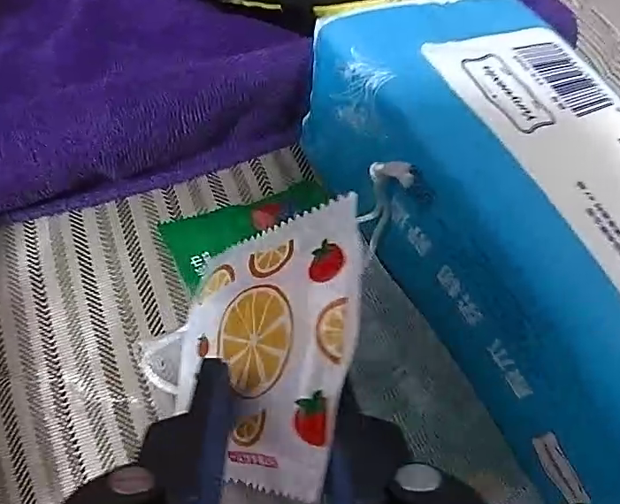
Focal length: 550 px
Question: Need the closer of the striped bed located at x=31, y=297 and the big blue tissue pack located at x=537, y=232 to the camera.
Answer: big blue tissue pack

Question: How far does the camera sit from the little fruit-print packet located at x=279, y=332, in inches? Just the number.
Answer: 4.3

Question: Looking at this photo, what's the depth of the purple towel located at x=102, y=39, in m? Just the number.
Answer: 0.192

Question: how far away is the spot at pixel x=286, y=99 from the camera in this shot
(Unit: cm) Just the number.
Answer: 16.7

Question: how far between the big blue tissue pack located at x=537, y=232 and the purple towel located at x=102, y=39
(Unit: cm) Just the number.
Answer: 17.3

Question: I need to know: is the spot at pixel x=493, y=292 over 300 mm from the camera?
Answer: No

